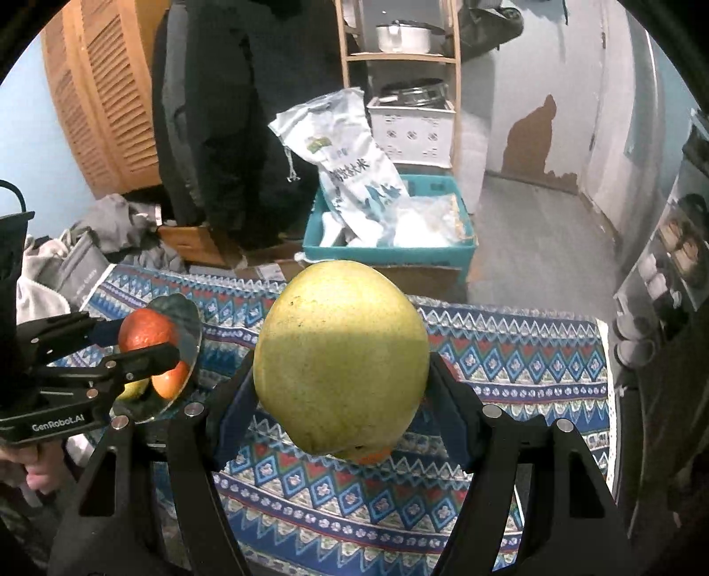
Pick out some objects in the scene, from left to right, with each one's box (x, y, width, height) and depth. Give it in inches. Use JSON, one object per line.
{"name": "white plastic rice bag", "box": [269, 88, 139, 158], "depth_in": 20.3}
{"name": "teal plastic basket", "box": [303, 174, 174, 108], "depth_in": 19.7}
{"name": "white plastic basket", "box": [367, 97, 89, 71], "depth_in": 23.9}

